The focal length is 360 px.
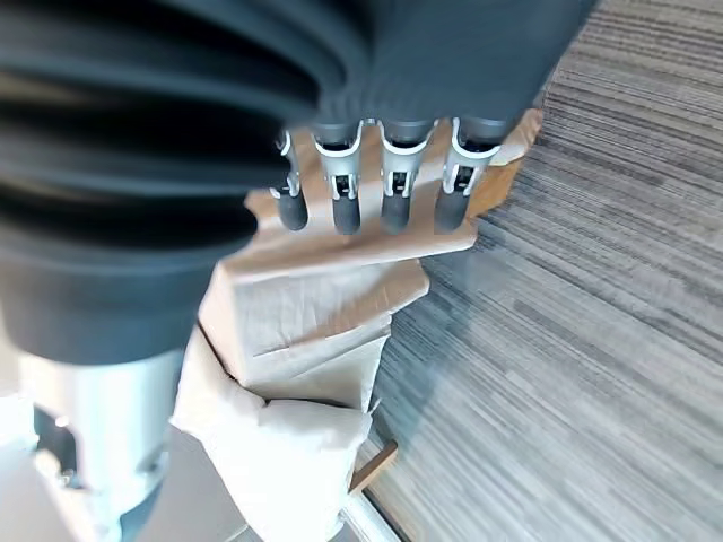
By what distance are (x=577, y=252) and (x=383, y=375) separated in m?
0.81

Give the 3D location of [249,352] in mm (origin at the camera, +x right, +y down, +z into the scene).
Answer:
(-122, 83, 459)

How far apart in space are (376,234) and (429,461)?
44.92 inches

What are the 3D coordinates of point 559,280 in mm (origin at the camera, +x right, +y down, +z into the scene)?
(419, -16, 689)

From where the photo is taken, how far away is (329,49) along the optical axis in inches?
2.00

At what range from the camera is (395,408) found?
1.34 m

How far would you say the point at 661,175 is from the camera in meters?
0.51

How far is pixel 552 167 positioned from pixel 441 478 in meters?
1.13

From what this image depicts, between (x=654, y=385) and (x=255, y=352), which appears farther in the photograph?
(x=654, y=385)

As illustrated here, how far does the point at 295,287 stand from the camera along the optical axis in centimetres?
44.4

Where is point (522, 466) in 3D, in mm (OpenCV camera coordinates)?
(486, 483, 967)

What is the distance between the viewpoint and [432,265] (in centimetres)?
91.5

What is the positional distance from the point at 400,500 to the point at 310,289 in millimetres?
1583

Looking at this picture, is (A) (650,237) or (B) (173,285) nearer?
(B) (173,285)

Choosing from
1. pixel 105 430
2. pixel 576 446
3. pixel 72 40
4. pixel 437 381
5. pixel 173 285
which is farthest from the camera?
pixel 437 381

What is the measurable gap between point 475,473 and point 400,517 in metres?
0.82

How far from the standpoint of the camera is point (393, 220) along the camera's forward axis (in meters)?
0.19

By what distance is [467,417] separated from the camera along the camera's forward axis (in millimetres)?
1056

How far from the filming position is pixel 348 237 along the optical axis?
1.435 ft

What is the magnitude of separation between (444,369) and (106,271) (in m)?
1.06

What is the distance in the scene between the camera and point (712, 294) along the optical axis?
0.52 meters

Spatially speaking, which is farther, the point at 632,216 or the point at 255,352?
the point at 632,216

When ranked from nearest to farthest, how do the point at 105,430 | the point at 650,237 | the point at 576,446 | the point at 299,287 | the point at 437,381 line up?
the point at 105,430
the point at 299,287
the point at 650,237
the point at 576,446
the point at 437,381
